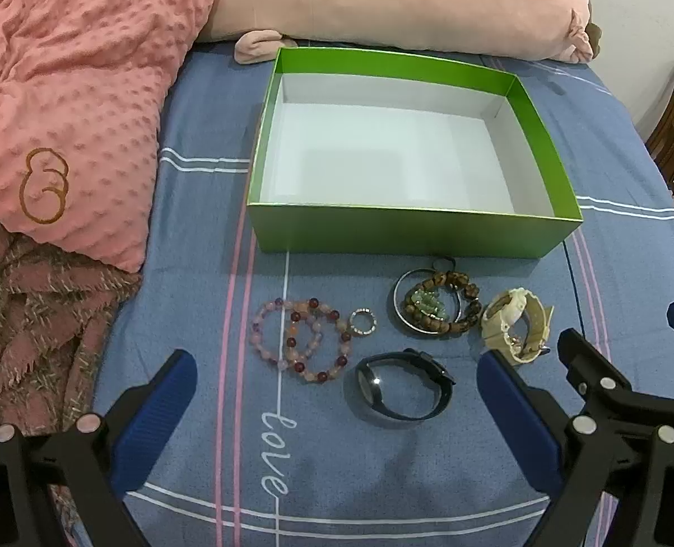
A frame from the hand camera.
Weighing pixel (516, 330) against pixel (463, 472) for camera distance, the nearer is pixel (463, 472).
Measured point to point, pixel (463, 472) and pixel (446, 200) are 252 mm apart.
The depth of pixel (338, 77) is 337 mm.
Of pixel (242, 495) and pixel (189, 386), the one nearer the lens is pixel (189, 386).
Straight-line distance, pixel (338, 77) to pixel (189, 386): 347 mm.
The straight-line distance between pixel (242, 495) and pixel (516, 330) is 267 mm.
